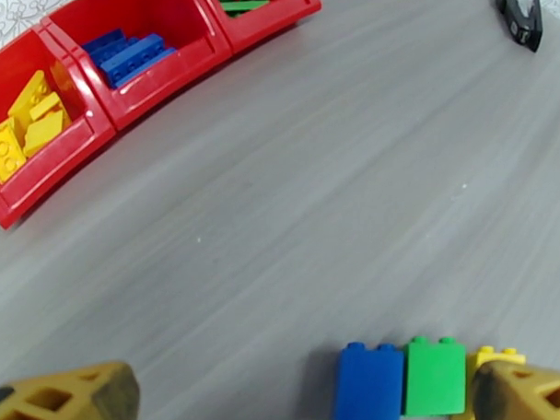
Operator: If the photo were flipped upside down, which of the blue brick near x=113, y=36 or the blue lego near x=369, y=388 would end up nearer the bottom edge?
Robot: the blue brick
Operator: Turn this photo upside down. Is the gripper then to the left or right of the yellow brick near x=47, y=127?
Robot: left
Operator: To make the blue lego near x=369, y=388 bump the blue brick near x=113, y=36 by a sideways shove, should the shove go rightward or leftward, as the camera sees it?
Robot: leftward
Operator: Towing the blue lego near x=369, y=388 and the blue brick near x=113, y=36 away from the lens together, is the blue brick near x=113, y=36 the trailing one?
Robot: no
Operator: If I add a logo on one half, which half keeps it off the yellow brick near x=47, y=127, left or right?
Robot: right
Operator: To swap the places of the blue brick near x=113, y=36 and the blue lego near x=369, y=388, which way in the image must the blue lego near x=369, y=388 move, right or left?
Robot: left
